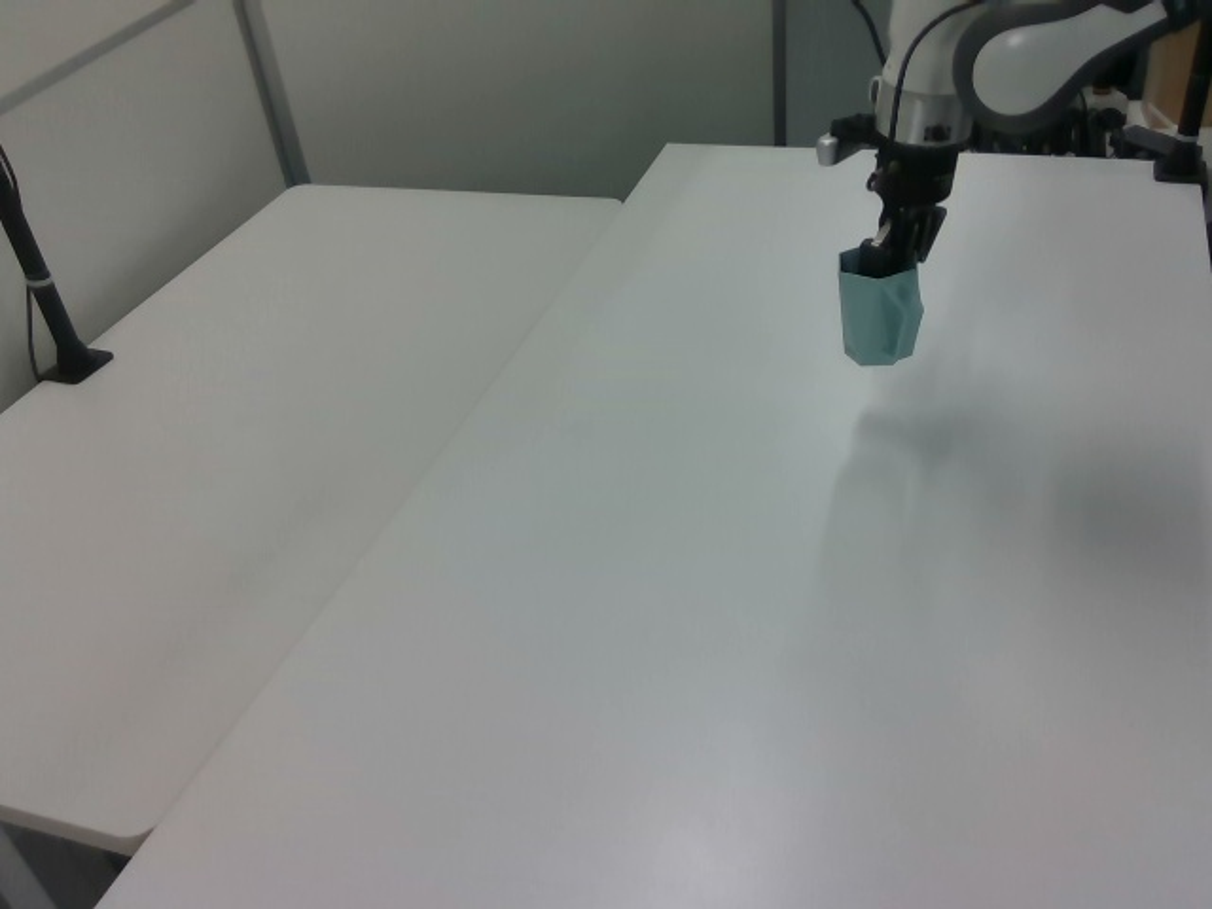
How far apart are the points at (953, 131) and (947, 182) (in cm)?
5.7
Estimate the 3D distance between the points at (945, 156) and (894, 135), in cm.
5.6
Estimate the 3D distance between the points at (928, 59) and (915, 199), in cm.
13.3
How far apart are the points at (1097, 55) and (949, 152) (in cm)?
21.0
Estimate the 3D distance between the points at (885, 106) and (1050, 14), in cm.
19.7
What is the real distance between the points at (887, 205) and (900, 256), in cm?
6.1
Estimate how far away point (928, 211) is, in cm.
114.0
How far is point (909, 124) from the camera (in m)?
1.052
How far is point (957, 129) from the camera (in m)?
1.054
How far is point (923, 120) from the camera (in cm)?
104.5
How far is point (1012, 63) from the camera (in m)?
0.904
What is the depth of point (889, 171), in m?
1.096
